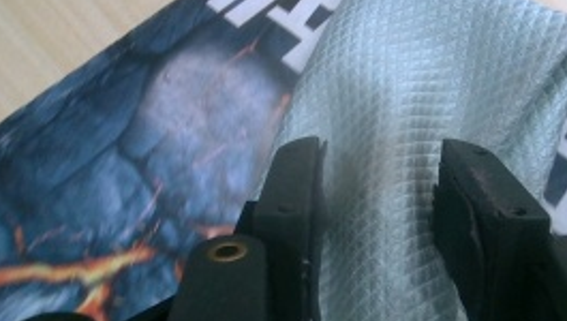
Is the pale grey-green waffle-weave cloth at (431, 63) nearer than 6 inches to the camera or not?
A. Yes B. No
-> A. Yes
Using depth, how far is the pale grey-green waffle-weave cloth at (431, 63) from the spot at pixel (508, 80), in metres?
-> 0.017 metres.
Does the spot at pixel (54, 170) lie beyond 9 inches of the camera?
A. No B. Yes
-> A. No
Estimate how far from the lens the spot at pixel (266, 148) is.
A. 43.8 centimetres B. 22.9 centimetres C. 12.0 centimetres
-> C. 12.0 centimetres
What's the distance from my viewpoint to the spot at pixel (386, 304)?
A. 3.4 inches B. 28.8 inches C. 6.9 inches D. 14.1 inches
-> A. 3.4 inches
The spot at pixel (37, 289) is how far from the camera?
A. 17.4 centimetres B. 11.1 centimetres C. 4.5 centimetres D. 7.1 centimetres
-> B. 11.1 centimetres
